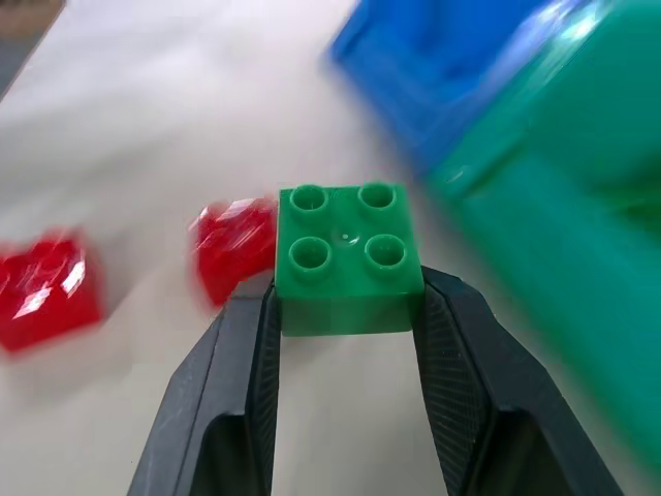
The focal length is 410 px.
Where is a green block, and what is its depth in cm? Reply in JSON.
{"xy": [348, 257], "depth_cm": 8.9}
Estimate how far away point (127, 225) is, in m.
0.179
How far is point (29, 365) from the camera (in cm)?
13.5
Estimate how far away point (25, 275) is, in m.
0.135
